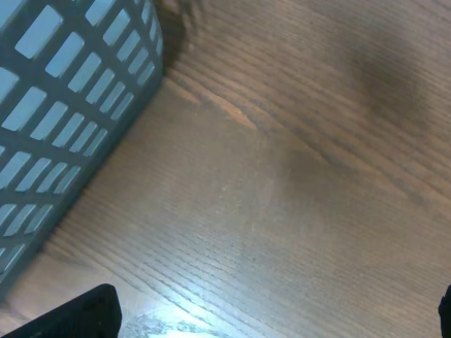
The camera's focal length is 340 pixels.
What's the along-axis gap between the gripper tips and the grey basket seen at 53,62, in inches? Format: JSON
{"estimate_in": 5}
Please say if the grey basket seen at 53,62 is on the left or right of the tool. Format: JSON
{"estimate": "left"}
